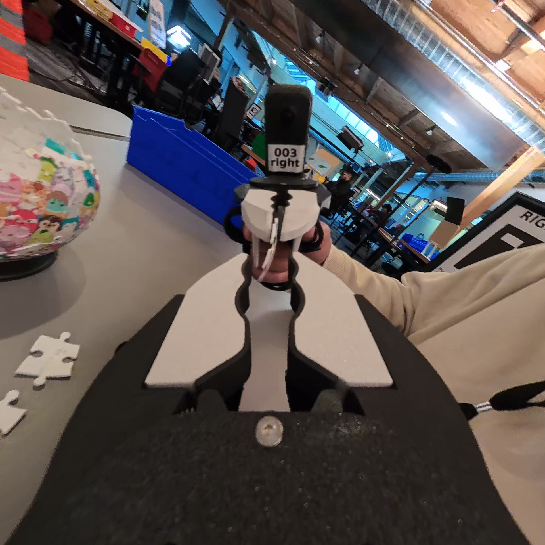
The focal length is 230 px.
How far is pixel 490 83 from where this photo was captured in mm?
2626

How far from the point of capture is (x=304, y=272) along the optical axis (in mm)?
108

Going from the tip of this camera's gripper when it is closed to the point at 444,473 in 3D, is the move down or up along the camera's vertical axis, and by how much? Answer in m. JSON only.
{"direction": "down", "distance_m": 0.048}

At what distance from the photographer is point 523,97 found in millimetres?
2622

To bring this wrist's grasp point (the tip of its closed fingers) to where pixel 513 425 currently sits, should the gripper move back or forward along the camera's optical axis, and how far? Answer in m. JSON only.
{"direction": "forward", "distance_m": 0.084}

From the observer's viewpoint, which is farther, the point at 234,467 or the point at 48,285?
the point at 48,285

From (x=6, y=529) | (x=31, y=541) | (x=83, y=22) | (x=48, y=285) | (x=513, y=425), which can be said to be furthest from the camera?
(x=83, y=22)

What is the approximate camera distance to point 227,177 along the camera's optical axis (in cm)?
44.5

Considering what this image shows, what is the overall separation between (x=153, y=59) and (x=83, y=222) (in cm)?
305.6

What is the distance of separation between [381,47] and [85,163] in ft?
14.574

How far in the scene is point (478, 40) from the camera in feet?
9.311

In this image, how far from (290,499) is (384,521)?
0.016m

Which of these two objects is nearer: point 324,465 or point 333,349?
point 324,465

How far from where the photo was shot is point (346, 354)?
0.070 meters

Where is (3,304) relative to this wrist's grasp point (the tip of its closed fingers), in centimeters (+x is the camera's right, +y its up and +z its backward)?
(-19.8, -3.3, -2.6)

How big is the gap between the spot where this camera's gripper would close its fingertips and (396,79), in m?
4.537

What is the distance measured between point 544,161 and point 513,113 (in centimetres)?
92.1

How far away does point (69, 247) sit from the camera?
9.39 inches

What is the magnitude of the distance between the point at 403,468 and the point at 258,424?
0.096 ft

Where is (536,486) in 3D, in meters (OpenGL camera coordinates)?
(0.224, -0.182, -0.194)

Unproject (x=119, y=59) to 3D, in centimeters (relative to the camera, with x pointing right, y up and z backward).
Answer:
(-168.7, 234.3, -251.4)

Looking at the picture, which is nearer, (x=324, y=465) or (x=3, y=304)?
(x=324, y=465)

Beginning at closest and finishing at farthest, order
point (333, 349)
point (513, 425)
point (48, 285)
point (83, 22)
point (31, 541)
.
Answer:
point (31, 541)
point (333, 349)
point (48, 285)
point (513, 425)
point (83, 22)

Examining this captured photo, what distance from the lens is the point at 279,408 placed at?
241 millimetres

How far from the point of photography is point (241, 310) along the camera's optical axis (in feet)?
0.309

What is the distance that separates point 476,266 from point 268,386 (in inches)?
15.07

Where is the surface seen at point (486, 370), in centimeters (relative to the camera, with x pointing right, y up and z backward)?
(25.5, -11.7, -27.3)
